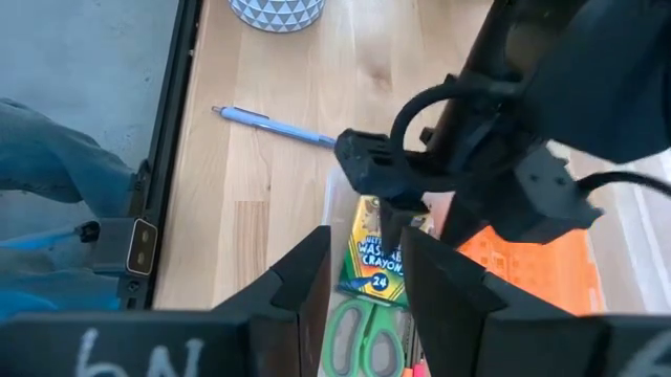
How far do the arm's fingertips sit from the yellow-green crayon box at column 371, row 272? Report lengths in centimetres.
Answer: 20.6 cm.
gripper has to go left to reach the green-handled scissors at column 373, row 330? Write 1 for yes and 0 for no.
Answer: 0
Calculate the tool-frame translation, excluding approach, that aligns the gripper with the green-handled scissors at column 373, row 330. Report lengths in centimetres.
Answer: Right 2.5 cm and down 17.9 cm.
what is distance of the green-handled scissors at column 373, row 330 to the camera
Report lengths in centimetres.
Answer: 31.7 cm.
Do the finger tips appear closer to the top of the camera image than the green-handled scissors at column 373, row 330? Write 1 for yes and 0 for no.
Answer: 1.
